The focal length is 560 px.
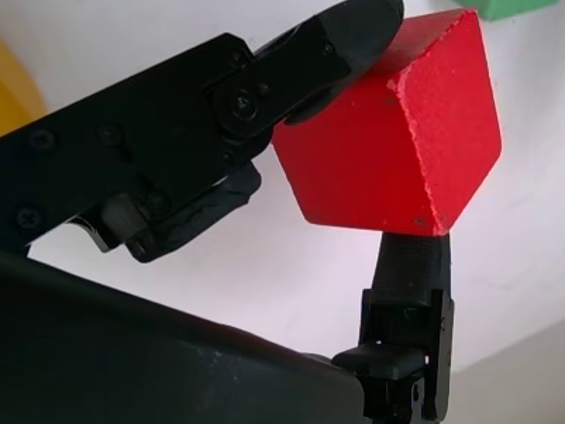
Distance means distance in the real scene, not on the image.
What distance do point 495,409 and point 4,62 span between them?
79.4 centimetres

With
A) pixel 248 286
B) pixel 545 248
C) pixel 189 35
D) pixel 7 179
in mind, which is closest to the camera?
pixel 7 179

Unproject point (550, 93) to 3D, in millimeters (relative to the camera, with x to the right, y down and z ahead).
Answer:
(199, -88, 401)

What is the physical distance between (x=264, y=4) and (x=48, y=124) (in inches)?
7.46

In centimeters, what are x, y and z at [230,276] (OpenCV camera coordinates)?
(-3.3, 4.1, 35.2)

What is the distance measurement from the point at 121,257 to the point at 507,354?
69.6 cm

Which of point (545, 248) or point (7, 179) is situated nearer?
point (7, 179)

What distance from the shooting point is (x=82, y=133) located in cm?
7.8

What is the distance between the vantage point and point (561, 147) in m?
0.465

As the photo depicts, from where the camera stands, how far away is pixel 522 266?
614mm

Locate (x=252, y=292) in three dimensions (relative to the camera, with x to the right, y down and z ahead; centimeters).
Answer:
(-2.0, 5.4, 37.4)

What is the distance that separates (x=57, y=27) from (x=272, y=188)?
0.143 meters

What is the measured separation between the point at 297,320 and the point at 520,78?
23.7 centimetres

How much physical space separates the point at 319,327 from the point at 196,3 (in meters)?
0.290

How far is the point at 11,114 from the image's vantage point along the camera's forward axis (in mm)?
174

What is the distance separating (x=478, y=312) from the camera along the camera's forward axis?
641mm

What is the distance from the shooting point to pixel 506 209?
0.495 metres

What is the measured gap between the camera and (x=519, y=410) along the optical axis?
786 mm

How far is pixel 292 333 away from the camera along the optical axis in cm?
43.4

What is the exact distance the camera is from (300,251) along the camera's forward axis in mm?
371

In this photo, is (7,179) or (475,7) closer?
(7,179)

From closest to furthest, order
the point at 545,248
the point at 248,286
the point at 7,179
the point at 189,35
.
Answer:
the point at 7,179, the point at 189,35, the point at 248,286, the point at 545,248
